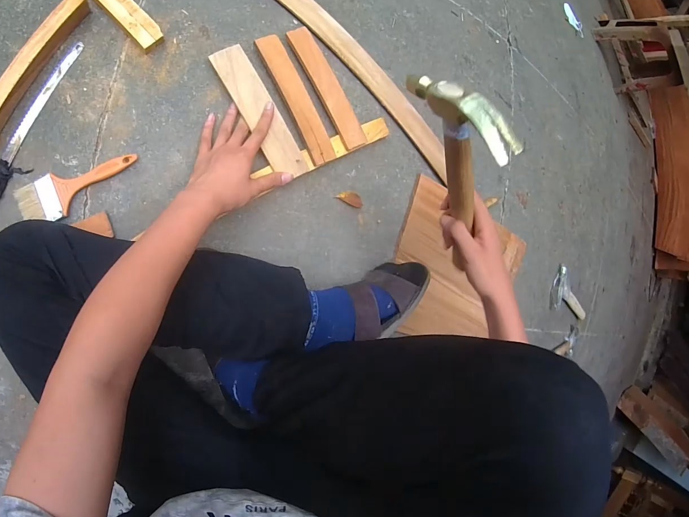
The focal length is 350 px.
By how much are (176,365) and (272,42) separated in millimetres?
530

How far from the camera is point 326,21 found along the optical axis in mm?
491

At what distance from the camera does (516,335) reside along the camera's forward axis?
403mm

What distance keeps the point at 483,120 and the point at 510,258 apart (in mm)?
569

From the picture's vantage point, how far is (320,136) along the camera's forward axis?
1.619ft

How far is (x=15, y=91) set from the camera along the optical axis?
0.270 metres

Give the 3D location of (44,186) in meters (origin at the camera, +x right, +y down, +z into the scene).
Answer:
(-0.393, -0.107, 0.330)

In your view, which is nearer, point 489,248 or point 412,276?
point 489,248

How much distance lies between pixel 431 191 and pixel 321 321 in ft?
1.066

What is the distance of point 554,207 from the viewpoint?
0.879 m

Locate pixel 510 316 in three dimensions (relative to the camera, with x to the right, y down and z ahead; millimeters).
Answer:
(212, 68, 398)

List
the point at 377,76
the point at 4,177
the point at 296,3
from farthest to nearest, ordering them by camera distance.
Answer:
the point at 377,76, the point at 296,3, the point at 4,177

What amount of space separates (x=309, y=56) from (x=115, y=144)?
1.042 feet

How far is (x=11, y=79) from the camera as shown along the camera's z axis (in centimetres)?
25.5

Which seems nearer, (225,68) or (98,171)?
(98,171)

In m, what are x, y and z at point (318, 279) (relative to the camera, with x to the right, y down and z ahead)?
(-0.042, 0.033, 0.555)

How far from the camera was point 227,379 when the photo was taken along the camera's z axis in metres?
0.405

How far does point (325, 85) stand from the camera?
49.0 centimetres

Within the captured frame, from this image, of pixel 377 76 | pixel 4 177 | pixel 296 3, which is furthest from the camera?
pixel 377 76

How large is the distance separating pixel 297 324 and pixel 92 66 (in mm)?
473

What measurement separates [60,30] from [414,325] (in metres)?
0.782

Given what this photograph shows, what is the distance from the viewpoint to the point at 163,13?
380 mm

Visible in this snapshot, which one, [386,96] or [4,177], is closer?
[4,177]
